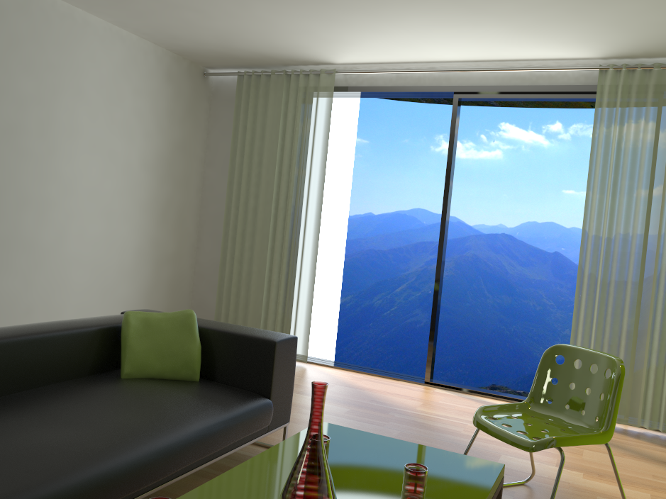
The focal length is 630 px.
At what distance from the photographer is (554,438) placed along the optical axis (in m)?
2.54

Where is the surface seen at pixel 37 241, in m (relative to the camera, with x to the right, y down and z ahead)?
(-2.10, -0.06, 4.48)

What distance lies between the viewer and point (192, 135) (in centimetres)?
595

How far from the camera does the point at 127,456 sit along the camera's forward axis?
220cm

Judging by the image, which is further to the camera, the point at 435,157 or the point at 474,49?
the point at 435,157

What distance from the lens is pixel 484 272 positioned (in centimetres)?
1110

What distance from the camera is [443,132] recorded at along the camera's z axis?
11281mm

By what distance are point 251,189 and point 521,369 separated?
275 inches

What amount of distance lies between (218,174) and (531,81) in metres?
2.97

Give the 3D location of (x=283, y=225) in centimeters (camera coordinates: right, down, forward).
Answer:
(-45, -22, 566)

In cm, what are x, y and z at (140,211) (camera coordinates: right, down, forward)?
(-165, -33, 540)

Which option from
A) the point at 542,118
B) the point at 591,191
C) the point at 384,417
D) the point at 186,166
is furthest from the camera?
the point at 542,118

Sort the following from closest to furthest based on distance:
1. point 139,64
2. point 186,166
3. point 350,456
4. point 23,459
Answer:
point 23,459 < point 350,456 < point 139,64 < point 186,166

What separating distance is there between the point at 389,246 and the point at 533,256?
2.49 metres

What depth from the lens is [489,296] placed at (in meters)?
11.1

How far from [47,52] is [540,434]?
400cm

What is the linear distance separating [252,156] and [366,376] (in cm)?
225

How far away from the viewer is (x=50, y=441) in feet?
7.13

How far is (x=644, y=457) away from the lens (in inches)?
151

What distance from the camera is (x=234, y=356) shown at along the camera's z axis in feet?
10.6

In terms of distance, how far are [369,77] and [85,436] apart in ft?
13.3

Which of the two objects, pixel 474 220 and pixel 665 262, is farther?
pixel 474 220

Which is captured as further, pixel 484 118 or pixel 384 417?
pixel 484 118
